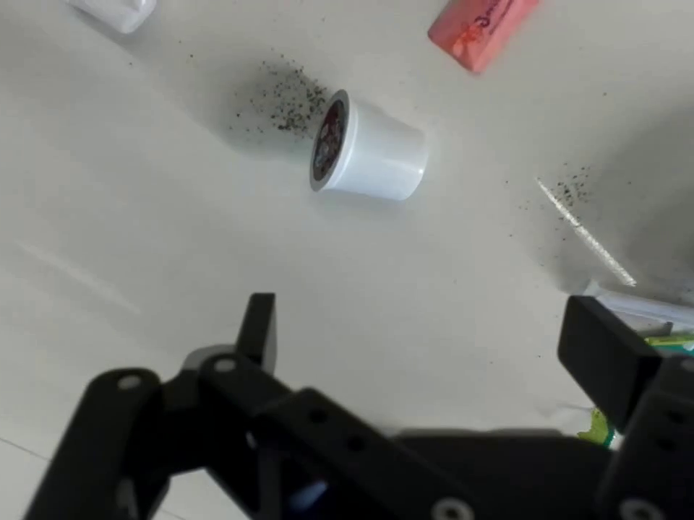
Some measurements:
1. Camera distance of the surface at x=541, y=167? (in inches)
11.8in
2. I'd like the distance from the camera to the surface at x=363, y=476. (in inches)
3.0in
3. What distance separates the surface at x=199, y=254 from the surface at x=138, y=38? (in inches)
5.0in
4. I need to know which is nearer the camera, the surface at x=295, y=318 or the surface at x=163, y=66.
the surface at x=163, y=66
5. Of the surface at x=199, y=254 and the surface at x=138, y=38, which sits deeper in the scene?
the surface at x=199, y=254
